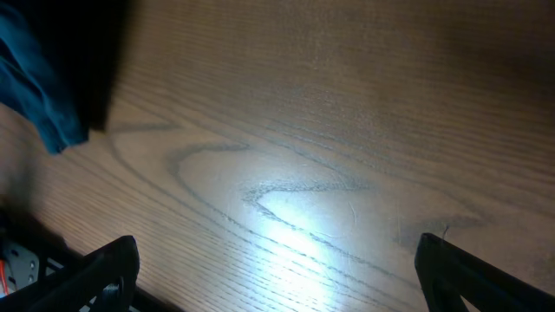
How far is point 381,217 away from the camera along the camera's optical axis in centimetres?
23.1

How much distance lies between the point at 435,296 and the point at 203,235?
24.3 centimetres

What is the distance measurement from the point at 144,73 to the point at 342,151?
0.220 metres

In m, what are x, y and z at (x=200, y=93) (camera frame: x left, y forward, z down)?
(0.073, 0.276, -0.060)

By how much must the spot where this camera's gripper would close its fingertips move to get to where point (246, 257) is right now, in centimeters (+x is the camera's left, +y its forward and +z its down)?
(2.7, 18.1, 6.6)

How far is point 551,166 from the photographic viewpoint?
0.190m

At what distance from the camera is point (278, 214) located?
260 mm

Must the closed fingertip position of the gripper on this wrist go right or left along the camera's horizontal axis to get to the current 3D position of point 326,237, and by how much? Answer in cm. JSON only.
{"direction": "right", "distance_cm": 4.5}

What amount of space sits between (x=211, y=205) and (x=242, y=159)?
0.060 metres

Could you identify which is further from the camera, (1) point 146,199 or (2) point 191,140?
(1) point 146,199

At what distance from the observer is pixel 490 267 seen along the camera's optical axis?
6.9cm

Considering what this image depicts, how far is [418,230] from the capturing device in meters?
0.222

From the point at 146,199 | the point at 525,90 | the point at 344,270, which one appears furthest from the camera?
the point at 146,199

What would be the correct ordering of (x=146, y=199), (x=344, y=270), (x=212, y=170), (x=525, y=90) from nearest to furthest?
1. (x=525, y=90)
2. (x=344, y=270)
3. (x=212, y=170)
4. (x=146, y=199)

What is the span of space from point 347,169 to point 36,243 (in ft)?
1.346

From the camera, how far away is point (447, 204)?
0.213m

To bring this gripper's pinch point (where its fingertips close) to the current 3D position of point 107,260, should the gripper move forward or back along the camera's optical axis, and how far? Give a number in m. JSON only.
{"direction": "back", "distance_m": 0.017}

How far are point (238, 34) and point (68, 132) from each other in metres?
0.221

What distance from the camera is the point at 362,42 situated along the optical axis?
22.3cm

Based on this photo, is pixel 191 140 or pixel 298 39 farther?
pixel 191 140

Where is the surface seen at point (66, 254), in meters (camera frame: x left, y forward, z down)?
(0.271, 0.362, 0.130)

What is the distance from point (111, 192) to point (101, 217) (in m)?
0.036

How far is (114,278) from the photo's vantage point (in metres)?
0.082

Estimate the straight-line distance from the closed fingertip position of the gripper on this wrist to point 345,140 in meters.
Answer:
0.158

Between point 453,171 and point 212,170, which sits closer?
point 453,171

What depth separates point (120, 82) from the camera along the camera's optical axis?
308mm

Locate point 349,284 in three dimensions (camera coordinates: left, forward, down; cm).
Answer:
(-6.5, 24.4, 11.3)
